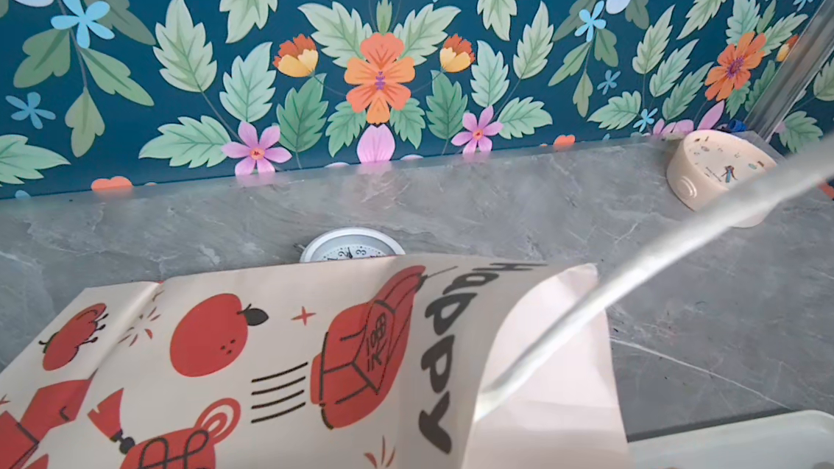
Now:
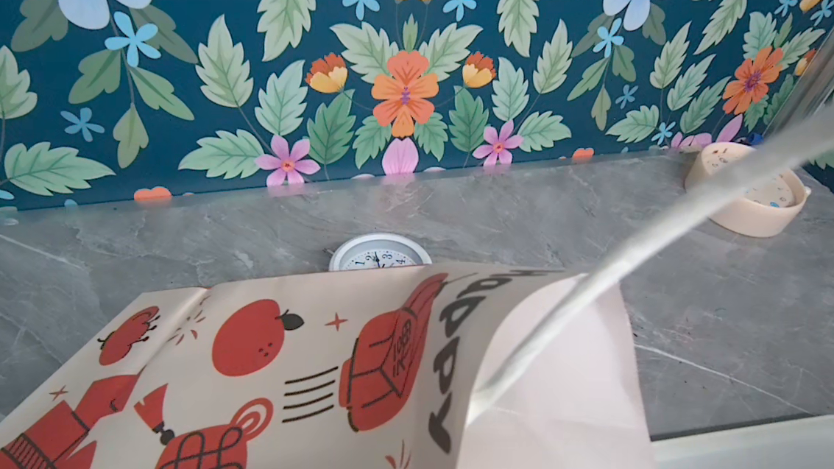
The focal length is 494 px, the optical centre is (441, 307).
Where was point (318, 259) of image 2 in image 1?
[288, 254]
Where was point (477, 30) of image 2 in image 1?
[454, 12]
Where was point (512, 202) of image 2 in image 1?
[492, 191]
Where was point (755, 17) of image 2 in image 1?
[739, 1]
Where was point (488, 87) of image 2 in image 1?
[467, 72]
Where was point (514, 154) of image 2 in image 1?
[494, 141]
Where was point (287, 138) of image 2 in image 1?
[255, 125]
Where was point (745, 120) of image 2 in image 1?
[727, 106]
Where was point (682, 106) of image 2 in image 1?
[664, 92]
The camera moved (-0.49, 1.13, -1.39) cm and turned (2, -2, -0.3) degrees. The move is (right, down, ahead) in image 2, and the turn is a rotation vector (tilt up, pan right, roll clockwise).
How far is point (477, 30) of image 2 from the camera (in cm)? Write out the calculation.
In image 1: (454, 12)
Lens distortion: small, but non-square pixels can throw off triangulation
Depth ≈ 48.6 cm
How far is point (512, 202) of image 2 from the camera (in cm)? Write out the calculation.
In image 1: (492, 191)
Lens distortion: small
Corrected for the turn = (492, 191) rotated by (-2, 2, 0.3) degrees = (510, 209)
Shift in y = 209 − 202 = 7 px, too small to triangulate
Depth ≈ 53.5 cm
